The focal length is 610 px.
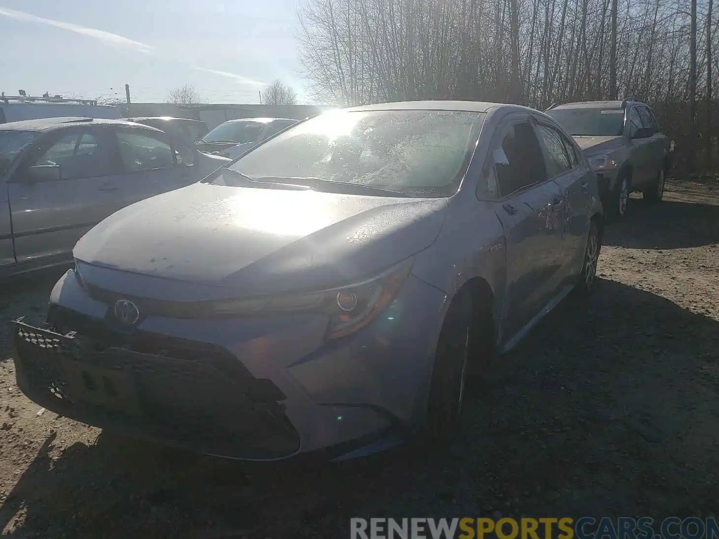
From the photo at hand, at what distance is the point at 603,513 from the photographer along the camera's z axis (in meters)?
2.35

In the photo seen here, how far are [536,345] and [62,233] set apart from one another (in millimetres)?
4063

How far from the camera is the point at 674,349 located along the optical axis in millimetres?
4002

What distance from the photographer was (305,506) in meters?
2.37

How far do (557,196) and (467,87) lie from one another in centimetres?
1160

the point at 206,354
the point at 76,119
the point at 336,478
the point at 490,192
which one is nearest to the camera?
the point at 206,354

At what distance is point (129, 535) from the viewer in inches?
86.4

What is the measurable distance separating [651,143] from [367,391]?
946cm

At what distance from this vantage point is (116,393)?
220cm

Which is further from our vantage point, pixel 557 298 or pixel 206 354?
pixel 557 298

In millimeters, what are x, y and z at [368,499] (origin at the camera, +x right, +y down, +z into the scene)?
(37, 913, 2416)

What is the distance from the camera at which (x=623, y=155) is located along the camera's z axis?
8.89 meters

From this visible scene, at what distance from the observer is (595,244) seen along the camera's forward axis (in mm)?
5072

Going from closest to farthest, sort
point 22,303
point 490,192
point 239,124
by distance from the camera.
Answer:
point 490,192 → point 22,303 → point 239,124

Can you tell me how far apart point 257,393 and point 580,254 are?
10.8ft

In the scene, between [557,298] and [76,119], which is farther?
[76,119]

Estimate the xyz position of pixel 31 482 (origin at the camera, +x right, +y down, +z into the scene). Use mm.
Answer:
(-1370, 888, 2549)

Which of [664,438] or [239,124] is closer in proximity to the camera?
[664,438]

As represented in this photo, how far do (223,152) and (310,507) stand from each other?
362 inches

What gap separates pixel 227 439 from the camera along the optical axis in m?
2.15

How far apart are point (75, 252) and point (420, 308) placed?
157 cm

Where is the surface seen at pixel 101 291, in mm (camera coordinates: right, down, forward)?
(-1018, 88, 2413)

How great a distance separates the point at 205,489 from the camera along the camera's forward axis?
247 centimetres
